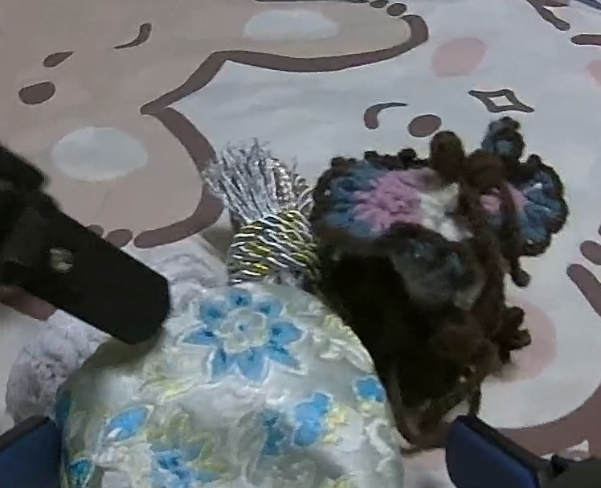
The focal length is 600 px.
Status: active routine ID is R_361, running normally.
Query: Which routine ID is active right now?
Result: The active routine ID is R_361.
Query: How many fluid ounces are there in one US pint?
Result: 16 US fluid ounces.
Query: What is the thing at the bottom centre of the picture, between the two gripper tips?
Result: It is a shiny pale fabric item, like a pouch or sachet, embroidered with flowers.
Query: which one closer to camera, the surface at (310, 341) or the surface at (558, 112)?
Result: the surface at (310, 341)
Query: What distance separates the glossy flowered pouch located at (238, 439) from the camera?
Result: 12.2 cm
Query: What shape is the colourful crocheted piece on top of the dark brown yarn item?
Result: It is shaped roughly like a butterfly, with wings spreading to either side.
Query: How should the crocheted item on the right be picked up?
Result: Gently, without snagging the yarn.
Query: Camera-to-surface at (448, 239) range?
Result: 16.5 cm
